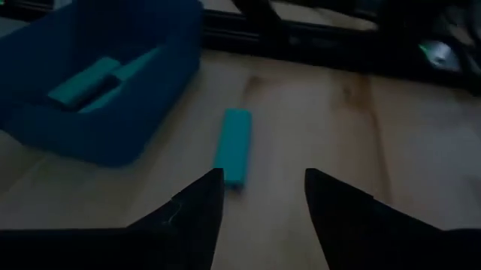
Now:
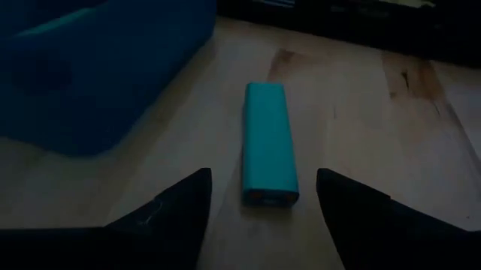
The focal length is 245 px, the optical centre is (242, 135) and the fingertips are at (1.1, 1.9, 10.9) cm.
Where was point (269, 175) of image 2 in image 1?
[231, 172]
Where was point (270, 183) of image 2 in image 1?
[230, 177]
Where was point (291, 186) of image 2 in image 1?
[242, 179]
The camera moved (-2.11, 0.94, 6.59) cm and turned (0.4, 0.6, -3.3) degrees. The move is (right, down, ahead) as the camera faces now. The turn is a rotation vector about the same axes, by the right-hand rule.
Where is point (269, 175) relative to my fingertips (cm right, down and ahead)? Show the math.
In image 1: (231, 172)
Lens distortion: small
With the camera's turn undone = (231, 172) rotated by (-0.4, -0.6, 3.3) degrees = (226, 173)
Shift in x = 226 − 269 = -43 px
Pixels from centre = 226 − 242 = -16 px
Depth = (focal length × move right − pixels from centre × move ahead) / shift = (245 × (-2.11) − (-16) × 6.59) / (-43) = (-516.95 − (-105.44)) / (-43) = -411.51 / (-43) = 9.6 cm
Right of the camera = (x − centre x) × depth / focal length = (269 − 242) × 9.6 / 245 = 1.1 cm
Down from the camera = (y − centre y) × depth / focal length = (175 − 135) × 9.6 / 245 = 1.6 cm
Offset = (right, down, depth) − fingertips = (1.1, 1.6, 9.6) − (1.1, 1.9, 10.9) = (0.0, -0.3, -1.3) cm
Between the fingers? yes
